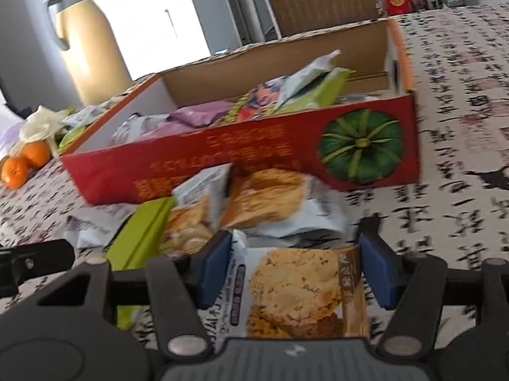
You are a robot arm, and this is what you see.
estimated depth of the cookie packet @ (274, 202) (m) = 0.222
the cookie packet @ (274, 202) len (m) = 0.079
the box @ (365, 144) depth from viewpoint (m) = 0.240
range the box @ (365, 144) to the cookie packet @ (274, 202) (m) = 0.071
